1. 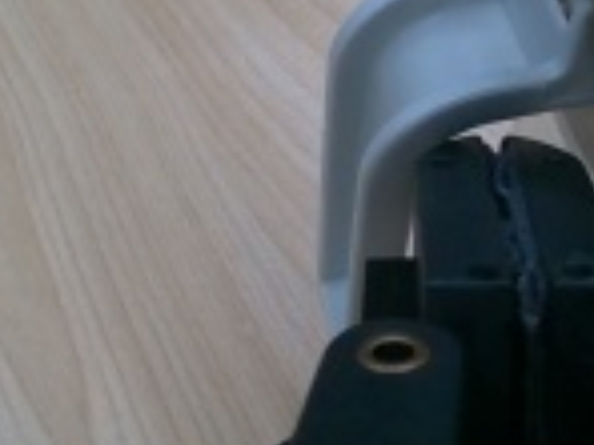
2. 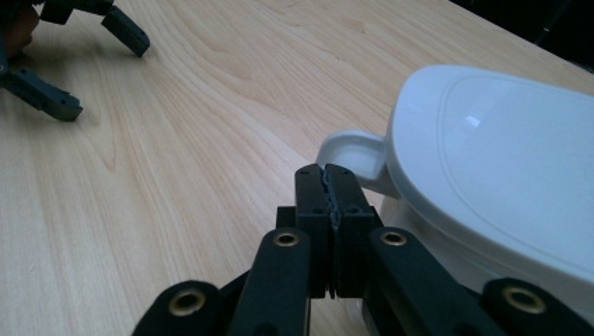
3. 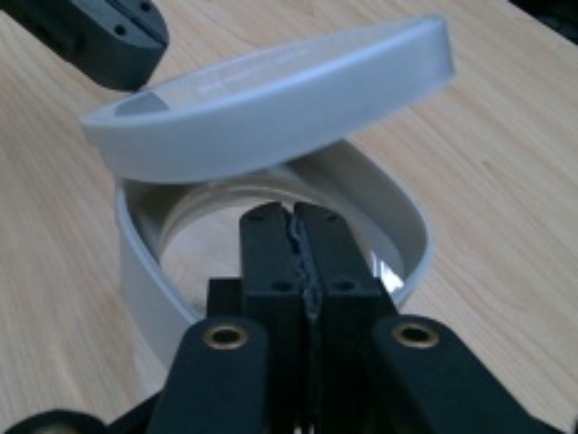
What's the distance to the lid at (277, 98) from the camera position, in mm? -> 98
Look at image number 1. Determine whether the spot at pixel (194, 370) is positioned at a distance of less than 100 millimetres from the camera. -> no
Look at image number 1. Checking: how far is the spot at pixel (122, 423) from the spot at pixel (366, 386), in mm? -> 117
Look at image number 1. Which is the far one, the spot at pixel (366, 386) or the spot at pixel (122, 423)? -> spot at pixel (122, 423)
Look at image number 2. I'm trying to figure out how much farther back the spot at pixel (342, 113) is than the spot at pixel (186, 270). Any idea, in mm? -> 95
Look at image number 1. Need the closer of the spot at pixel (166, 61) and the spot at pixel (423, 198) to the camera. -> spot at pixel (423, 198)
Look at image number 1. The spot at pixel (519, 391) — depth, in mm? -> 80
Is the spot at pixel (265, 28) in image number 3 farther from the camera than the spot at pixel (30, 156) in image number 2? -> yes
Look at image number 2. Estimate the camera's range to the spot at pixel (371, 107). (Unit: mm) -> 271
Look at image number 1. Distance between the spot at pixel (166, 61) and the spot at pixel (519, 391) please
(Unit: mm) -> 166
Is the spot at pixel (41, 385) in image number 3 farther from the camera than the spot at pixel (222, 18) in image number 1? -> no
